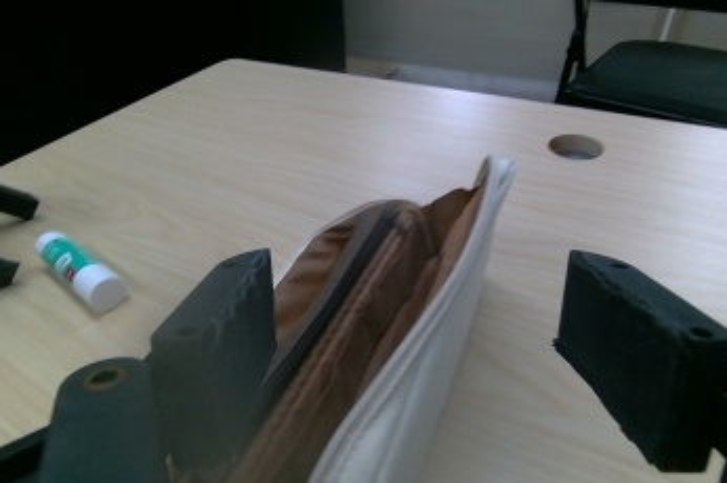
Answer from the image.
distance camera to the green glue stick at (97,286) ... 31.0 cm
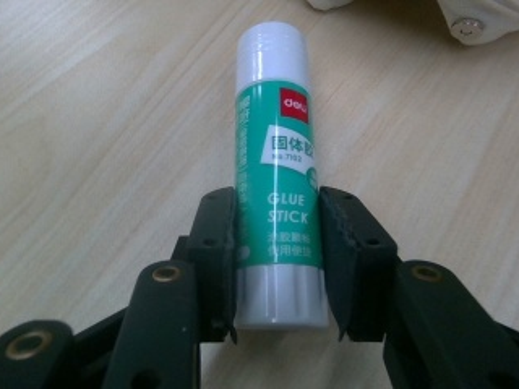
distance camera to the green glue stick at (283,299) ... 8.0 cm
